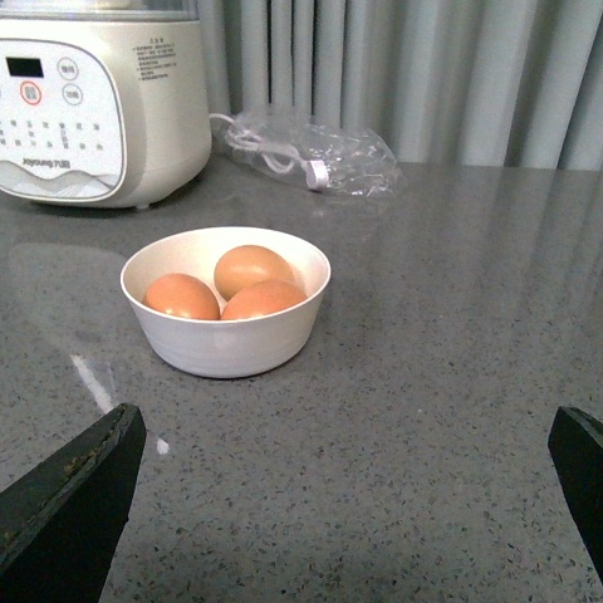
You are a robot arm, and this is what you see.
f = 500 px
Prompt: The gripper needs to line up with the white kitchen appliance; what side-to-side move does that take? Reply in plain English.
Response: That's 18.3 cm left.

Prompt: In which lateral direction, left or right, does the smooth orange-brown egg near (177, 294) sit relative to the gripper? Reply in plain English.
Response: It's left for the smooth orange-brown egg near (177, 294).

Prompt: What's the distance between the gripper's fingertips and the round white bowl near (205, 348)? Reply in plain English.
Response: Looks like 16.1 cm.

Prompt: wrist cam says up or down from the tool axis for the white kitchen appliance? Reply in plain English.
Response: It has to go up to point at the white kitchen appliance.

Prompt: Ignoring left-right and up-down, how far ahead of the fingers along the tool axis is the smooth orange-brown egg near (177, 294)? Reply in plain English.
Response: It's 16.0 cm.

